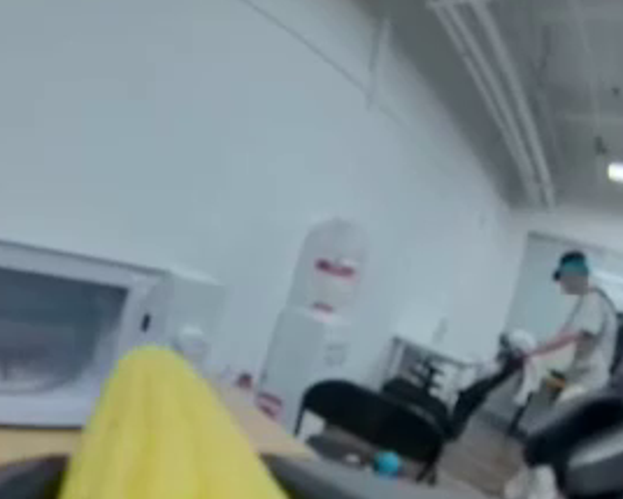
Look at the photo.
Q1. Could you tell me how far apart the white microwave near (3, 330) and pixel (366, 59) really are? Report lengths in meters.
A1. Around 2.31 meters

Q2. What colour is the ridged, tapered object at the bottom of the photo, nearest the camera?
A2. Bright yellow

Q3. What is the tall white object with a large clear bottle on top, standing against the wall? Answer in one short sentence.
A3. It is a water dispenser.

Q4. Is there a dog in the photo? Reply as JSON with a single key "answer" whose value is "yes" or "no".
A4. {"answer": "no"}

